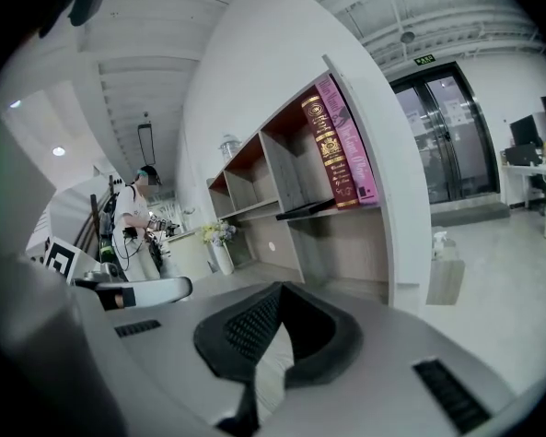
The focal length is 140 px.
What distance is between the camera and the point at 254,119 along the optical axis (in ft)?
1.799

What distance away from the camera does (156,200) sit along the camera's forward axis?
13.008ft

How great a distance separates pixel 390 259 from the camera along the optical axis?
0.202 metres

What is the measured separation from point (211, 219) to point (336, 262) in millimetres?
1338

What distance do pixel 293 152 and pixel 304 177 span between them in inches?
3.72

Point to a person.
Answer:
(136,225)

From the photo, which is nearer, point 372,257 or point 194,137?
point 372,257

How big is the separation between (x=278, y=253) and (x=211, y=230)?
1.326 feet

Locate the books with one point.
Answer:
[307, 207]

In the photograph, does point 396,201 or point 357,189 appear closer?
point 357,189

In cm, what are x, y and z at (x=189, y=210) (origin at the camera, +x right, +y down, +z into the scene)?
(-111.2, -10.0, 171.0)

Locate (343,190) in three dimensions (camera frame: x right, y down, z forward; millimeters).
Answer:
(121, -48, 217)

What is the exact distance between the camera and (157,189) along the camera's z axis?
11.889ft

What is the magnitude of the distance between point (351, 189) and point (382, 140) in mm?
192

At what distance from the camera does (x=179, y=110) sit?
157.9cm

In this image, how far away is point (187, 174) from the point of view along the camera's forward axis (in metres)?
1.931

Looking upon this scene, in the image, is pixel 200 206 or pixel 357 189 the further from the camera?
pixel 200 206

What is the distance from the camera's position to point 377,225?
0.317 metres

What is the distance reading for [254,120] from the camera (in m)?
0.549
